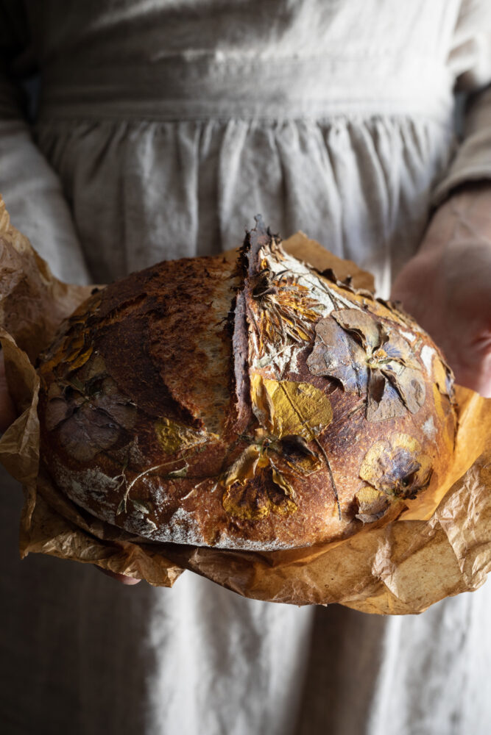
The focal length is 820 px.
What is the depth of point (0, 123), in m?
0.623
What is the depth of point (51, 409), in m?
0.467
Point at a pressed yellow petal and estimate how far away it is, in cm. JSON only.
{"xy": [290, 407], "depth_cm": 43.3}
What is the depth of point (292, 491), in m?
0.434
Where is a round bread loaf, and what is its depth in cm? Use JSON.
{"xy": [241, 404], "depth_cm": 42.9}
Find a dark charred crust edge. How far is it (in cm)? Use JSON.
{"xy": [241, 319], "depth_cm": 43.8}
